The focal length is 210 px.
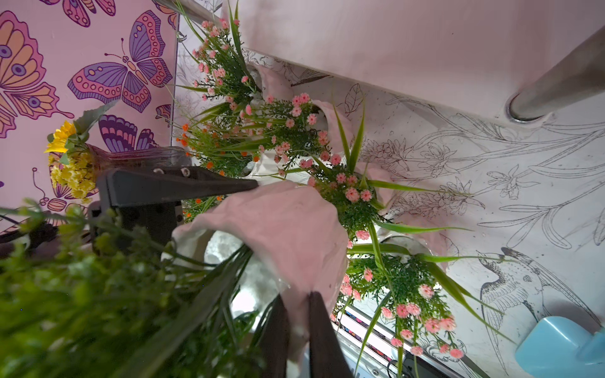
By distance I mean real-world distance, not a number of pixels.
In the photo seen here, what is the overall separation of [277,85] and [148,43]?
514 mm

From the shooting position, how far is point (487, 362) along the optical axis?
0.29m

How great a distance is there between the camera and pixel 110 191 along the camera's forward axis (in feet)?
0.43

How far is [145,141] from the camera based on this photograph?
681 millimetres

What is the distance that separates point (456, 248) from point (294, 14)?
39.6cm

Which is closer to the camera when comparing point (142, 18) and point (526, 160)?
point (526, 160)

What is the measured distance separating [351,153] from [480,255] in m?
0.22

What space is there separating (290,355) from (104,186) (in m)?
0.14

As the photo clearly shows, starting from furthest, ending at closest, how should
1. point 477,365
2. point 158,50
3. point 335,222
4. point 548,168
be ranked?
point 158,50
point 477,365
point 548,168
point 335,222

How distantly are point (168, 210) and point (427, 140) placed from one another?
0.32 meters

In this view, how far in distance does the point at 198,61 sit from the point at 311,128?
8.13 inches

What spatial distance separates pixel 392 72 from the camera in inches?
10.21

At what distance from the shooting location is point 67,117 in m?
0.53

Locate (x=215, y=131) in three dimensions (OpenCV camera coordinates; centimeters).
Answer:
(-11.8, -7.2, 30.8)

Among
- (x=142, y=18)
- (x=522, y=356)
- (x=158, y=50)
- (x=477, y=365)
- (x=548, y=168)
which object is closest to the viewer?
(x=548, y=168)

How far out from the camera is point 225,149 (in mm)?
278

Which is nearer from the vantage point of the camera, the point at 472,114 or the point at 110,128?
the point at 472,114

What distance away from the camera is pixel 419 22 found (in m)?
0.24

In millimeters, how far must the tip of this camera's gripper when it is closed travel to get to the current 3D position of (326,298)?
14

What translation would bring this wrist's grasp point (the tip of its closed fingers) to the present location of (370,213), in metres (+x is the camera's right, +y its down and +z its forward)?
(0.073, -0.025, 0.117)

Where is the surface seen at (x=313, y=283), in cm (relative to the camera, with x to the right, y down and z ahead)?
(0.7, 4.0, 9.3)

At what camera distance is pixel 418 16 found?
241 millimetres

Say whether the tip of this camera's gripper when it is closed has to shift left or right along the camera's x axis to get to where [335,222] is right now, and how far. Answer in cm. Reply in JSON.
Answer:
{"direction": "right", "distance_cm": 2.3}

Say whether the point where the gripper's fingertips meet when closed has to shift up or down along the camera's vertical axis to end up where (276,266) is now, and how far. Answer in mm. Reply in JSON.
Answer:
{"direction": "up", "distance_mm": 20}

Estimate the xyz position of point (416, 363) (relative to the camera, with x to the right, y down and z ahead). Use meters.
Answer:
(0.186, 0.258, 0.329)

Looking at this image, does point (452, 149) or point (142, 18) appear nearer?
point (452, 149)

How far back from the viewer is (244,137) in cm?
30.5
